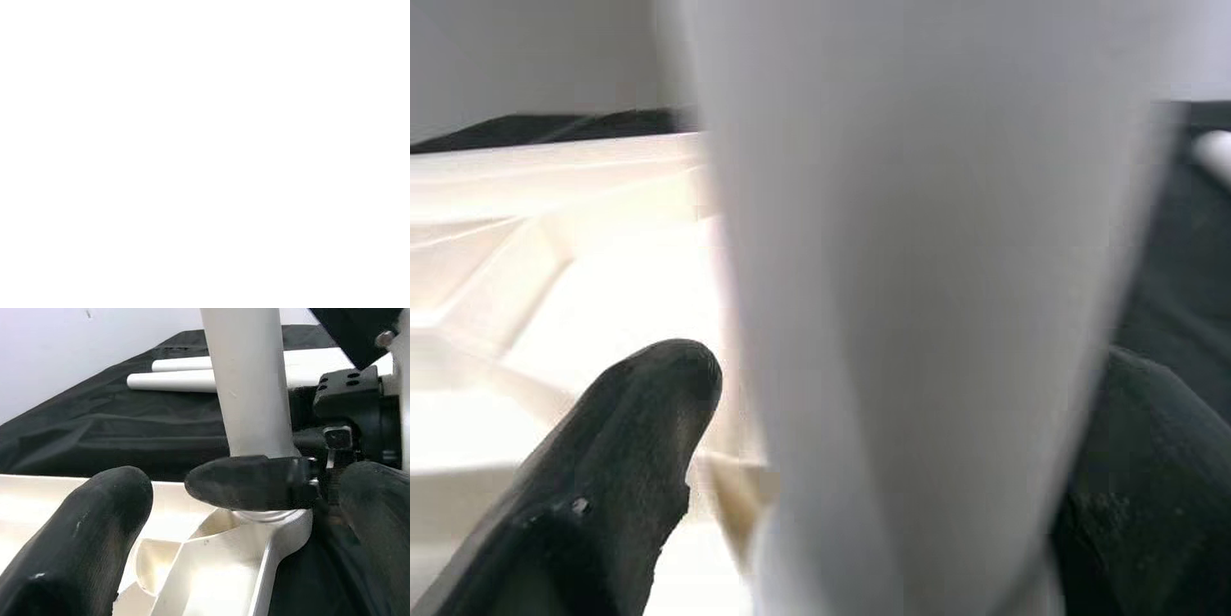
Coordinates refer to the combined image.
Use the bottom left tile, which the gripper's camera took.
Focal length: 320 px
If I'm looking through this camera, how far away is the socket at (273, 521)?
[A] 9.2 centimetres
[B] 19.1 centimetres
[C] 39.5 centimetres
[B]
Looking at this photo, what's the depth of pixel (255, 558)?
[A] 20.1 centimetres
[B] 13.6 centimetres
[A]
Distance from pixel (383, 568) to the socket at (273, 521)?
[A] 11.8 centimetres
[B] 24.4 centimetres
[A]
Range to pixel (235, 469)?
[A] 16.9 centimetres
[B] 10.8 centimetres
[A]
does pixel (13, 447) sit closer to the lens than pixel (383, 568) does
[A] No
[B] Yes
[A]
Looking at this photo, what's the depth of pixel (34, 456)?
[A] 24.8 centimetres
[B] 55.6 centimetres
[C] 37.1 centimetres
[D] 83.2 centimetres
[C]
